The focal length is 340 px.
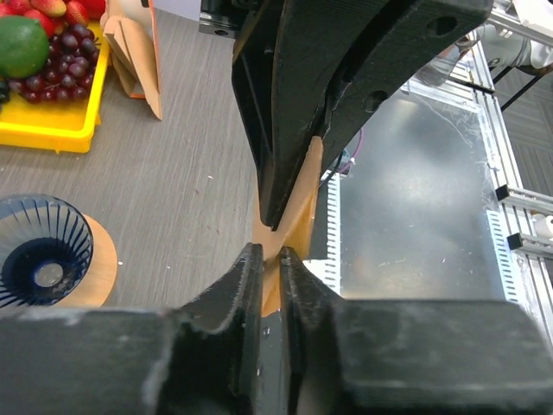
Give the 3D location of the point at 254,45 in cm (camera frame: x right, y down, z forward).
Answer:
(-0.9, -6.2, 12.9)

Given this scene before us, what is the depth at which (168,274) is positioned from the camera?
1.522 ft

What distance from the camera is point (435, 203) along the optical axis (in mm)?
669

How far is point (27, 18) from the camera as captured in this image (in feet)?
1.441

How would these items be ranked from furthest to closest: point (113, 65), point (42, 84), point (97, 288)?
point (113, 65), point (42, 84), point (97, 288)

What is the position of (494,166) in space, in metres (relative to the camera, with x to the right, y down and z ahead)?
(0.503, -0.099, 0.777)

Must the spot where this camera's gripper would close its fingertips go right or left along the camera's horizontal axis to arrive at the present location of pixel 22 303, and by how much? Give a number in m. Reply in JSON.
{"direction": "left", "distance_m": 0.197}

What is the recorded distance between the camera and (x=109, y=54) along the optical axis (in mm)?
519

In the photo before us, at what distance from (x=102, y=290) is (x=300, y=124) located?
0.855 feet

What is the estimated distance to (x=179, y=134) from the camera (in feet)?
1.844

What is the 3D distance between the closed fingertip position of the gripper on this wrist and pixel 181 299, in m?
0.346

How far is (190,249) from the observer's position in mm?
488

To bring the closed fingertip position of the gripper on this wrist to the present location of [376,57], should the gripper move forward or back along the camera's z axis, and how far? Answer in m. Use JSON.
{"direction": "back", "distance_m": 0.051}

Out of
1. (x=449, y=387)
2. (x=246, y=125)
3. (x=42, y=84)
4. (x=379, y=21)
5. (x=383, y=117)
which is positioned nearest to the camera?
(x=449, y=387)

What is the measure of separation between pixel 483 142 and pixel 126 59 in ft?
2.557

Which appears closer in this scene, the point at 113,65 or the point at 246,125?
the point at 246,125

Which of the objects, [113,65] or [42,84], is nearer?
[42,84]

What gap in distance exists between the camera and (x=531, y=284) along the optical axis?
2.155 ft

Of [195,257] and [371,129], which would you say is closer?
[195,257]

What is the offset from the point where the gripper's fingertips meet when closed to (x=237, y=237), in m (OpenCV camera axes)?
(-0.058, 0.024, 0.368)

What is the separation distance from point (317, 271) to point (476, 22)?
0.467m

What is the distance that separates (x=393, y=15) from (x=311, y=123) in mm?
45

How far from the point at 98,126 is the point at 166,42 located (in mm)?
230

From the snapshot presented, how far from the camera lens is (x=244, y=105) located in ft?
0.534

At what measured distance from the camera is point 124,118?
21.40 inches

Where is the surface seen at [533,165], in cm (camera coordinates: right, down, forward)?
(171.3, -29.2, 224.2)

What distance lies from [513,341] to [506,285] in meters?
0.741
